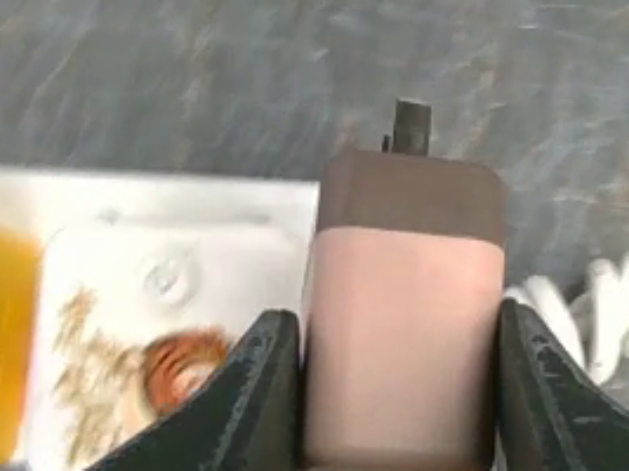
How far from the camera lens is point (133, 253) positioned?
214mm

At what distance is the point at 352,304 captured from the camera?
0.444 feet

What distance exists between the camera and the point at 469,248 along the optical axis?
0.14m

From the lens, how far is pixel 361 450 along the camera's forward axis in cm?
12.9

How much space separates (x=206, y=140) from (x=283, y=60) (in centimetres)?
3.4

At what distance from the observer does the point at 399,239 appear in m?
0.14

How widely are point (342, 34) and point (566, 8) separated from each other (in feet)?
0.22

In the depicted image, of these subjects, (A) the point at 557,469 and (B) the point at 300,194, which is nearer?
(A) the point at 557,469

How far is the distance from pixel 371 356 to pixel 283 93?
0.613 feet

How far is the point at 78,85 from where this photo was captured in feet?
1.05

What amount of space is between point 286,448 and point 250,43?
21.3cm

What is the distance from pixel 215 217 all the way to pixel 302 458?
0.483ft

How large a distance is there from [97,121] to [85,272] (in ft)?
0.37

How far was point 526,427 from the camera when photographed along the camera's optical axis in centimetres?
10.2

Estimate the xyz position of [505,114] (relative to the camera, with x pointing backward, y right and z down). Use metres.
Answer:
(-0.298, 0.057, -0.036)

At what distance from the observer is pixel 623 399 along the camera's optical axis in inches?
10.94

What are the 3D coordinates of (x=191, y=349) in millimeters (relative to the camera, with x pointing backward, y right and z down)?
(-208, -24, 23)

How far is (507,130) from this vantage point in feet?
0.97

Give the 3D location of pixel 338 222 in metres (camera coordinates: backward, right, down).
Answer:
(-0.140, 0.004, -0.002)
